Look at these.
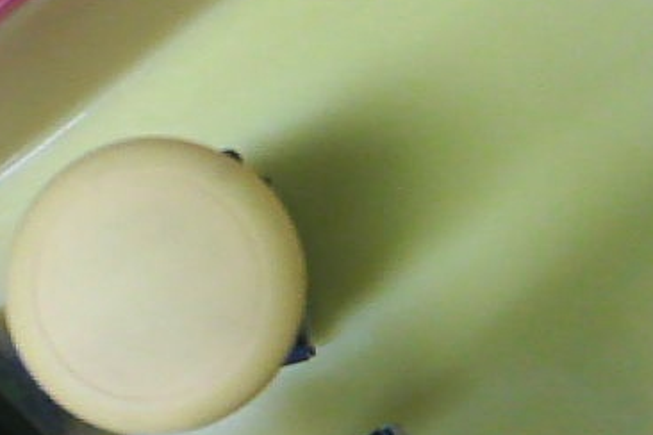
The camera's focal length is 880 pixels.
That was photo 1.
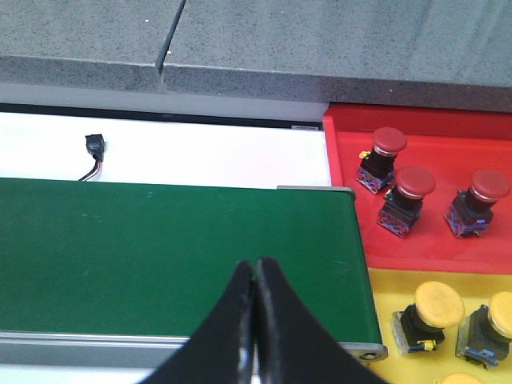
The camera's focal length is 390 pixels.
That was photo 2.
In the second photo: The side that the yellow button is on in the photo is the right.
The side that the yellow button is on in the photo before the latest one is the left.
